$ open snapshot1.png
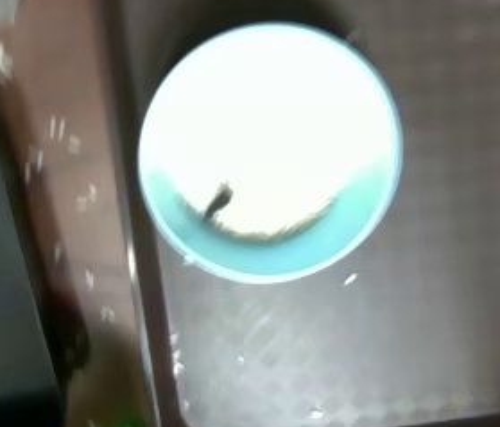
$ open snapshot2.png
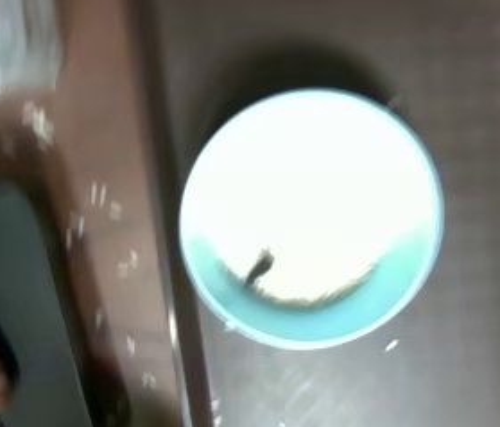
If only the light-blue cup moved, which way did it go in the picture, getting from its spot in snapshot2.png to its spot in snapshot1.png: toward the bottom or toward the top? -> toward the top
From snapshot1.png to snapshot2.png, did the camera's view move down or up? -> up
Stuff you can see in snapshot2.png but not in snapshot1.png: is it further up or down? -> up
